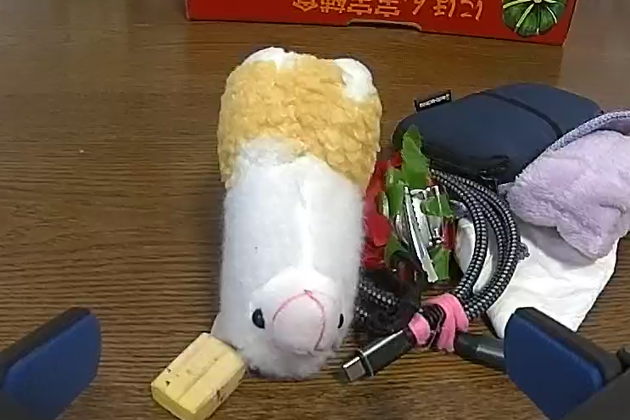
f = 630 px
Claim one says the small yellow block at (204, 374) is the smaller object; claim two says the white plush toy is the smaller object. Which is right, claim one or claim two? claim one
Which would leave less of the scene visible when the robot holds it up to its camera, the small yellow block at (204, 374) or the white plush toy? the white plush toy
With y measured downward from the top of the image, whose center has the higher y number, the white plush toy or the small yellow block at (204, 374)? the small yellow block
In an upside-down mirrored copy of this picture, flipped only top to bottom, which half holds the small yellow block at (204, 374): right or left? left
